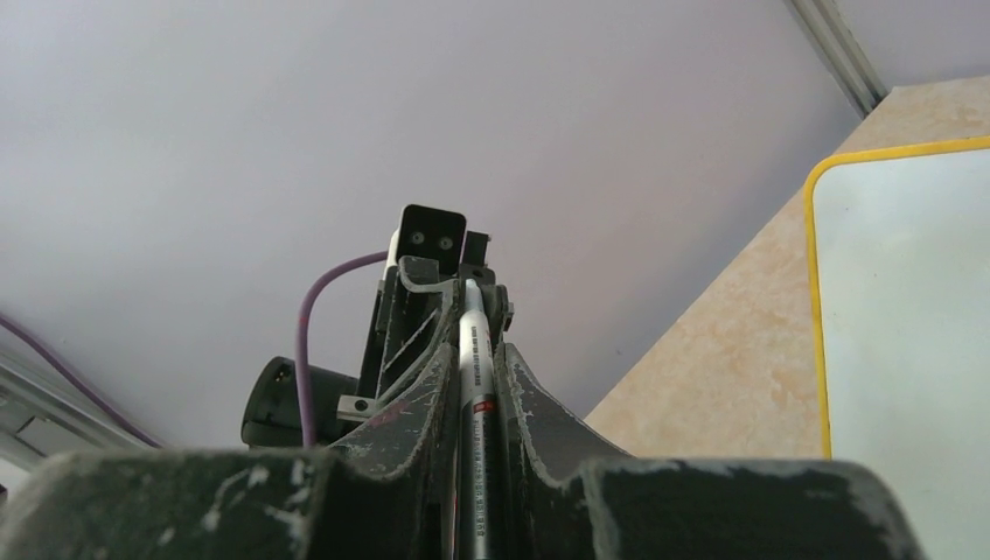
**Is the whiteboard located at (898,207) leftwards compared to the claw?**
no

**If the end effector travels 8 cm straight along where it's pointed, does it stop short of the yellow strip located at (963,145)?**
yes

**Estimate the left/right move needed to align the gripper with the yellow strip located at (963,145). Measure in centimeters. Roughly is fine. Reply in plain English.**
The lateral move that lines the hand up with the yellow strip located at (963,145) is 22 cm to the right.

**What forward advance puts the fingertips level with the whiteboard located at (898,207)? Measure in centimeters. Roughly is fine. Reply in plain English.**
The forward offset of the whiteboard located at (898,207) from the gripper's fingertips along the approach axis is 12 cm.

